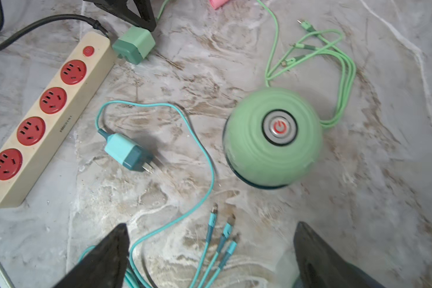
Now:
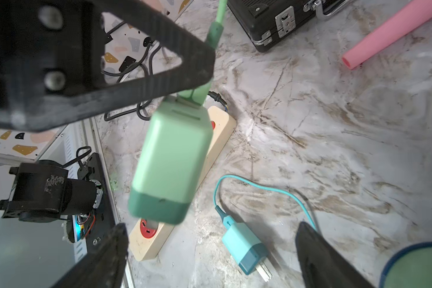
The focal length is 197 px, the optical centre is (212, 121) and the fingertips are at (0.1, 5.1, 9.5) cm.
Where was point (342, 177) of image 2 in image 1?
[208, 88]
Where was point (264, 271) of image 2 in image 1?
[149, 170]
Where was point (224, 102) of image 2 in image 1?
[104, 30]
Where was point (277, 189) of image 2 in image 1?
[160, 104]
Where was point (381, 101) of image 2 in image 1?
[233, 34]
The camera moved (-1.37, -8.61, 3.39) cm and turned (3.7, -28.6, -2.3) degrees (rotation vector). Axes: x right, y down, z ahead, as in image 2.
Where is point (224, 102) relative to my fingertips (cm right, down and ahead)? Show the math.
Match in image 1: (104, 30)
Lens distortion: small, but non-square pixels can throw off triangulation
Depth by eye ≈ 32.6 cm
Right of the camera ≈ 1.9 cm
Down from the camera ≈ -2.9 cm
Offset = (right, down, depth) - fingertips = (1.9, -2.9, 32.6) - (0.1, 5.1, 9.5) = (1.8, -8.0, 23.1) cm
Would the fingertips close on that exact spot? no
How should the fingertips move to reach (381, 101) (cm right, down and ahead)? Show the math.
Match in image 1: (233, 34)
Lens distortion: small, but non-square pixels can throw off triangulation
Depth by eye ≈ 23.4 cm
Right of the camera ≈ 20.2 cm
Down from the camera ≈ -2.2 cm
Offset = (right, down, depth) - fingertips = (20.2, -2.2, 23.4) - (0.1, 5.1, 9.5) = (20.1, -7.3, 13.9) cm
Would the fingertips close on that exact spot? no
